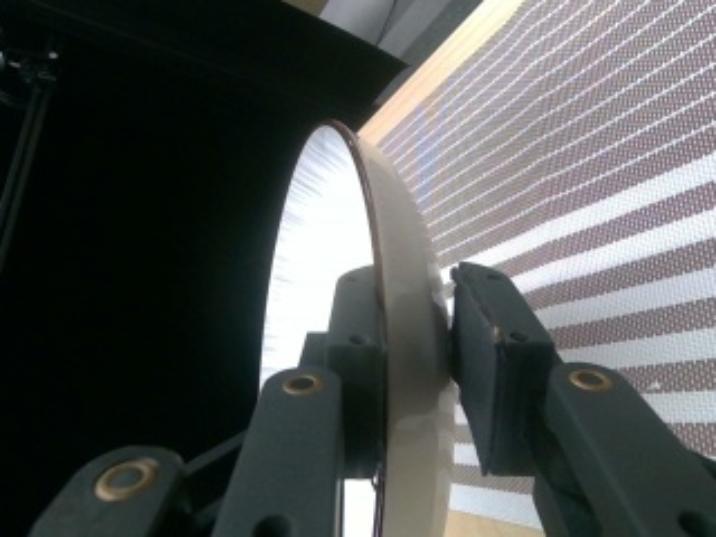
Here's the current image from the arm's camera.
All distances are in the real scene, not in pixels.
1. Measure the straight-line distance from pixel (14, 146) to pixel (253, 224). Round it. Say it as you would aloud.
fifty-nine centimetres
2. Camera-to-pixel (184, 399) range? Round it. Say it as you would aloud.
one hundred twenty-one centimetres
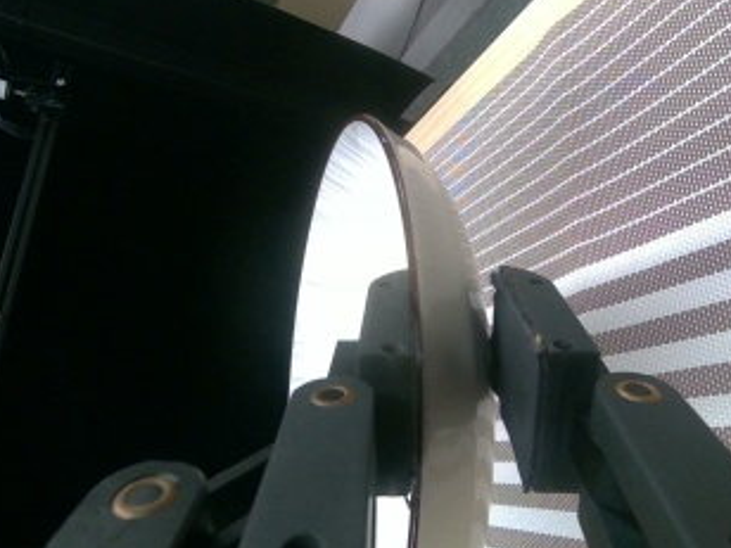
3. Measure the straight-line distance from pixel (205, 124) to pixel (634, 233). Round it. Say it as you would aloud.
one hundred thirty-six centimetres
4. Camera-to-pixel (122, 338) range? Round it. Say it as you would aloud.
one hundred twenty centimetres
